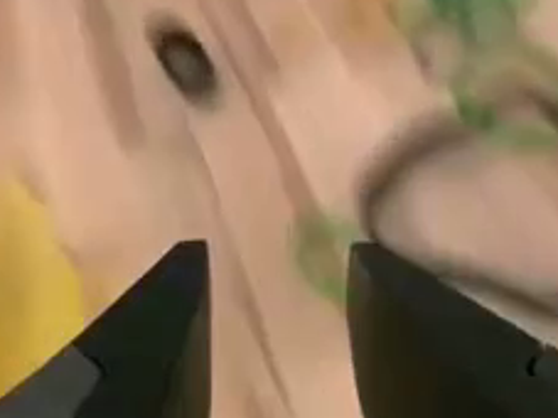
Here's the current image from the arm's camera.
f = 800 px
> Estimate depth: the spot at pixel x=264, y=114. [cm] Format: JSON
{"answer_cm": 41.2}
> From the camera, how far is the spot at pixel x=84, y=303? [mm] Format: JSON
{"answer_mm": 377}
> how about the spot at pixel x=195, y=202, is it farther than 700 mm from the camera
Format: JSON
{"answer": false}
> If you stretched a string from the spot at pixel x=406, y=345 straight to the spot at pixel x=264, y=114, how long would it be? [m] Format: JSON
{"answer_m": 0.334}
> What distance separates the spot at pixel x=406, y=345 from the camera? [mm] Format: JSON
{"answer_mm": 85}
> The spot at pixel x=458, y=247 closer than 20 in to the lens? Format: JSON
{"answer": true}
